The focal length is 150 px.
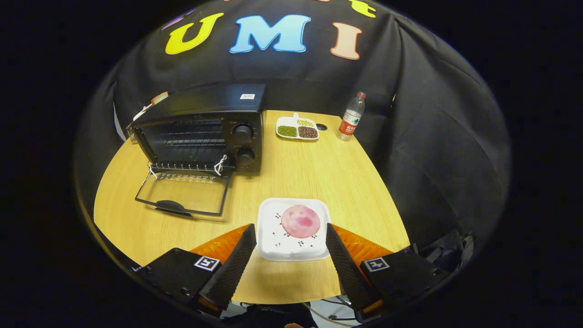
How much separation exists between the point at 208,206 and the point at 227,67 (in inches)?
25.79

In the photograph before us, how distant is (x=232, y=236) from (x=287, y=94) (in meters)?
0.704

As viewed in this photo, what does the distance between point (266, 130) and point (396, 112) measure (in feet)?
2.138

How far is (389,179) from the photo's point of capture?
2.114 ft

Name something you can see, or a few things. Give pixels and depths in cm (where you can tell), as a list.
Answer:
- wooden tabletop [319,177]: 39.3 cm
- water bottle [351,117]
- food [300,221]: 27.9 cm
- toaster oven [200,130]: 40.6 cm
- white square plate [278,241]: 24.9 cm

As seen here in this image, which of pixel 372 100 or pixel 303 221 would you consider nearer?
pixel 303 221

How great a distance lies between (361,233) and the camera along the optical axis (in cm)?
28.0

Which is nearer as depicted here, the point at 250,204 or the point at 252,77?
the point at 250,204

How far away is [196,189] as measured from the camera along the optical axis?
304 millimetres

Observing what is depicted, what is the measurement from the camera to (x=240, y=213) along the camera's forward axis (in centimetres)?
28.5

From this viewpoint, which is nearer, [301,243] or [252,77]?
[301,243]

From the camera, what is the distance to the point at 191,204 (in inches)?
10.65

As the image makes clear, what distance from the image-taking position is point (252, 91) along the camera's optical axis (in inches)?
11.99

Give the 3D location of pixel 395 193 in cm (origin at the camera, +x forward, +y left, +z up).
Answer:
(60.6, -50.6, -15.6)

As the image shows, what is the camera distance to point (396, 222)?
11.97 inches

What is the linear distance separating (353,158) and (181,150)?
0.566 metres

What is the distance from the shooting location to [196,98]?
0.263 m

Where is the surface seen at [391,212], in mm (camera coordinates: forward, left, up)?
(327, -267, -149)
